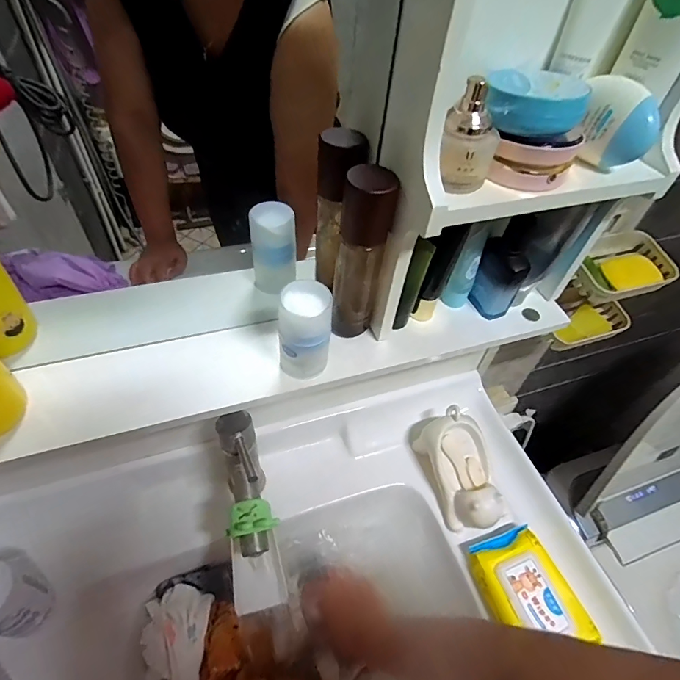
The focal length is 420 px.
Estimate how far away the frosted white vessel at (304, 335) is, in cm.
38.7
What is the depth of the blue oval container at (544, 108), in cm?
31.2
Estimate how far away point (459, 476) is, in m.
0.570
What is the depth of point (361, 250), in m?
0.366
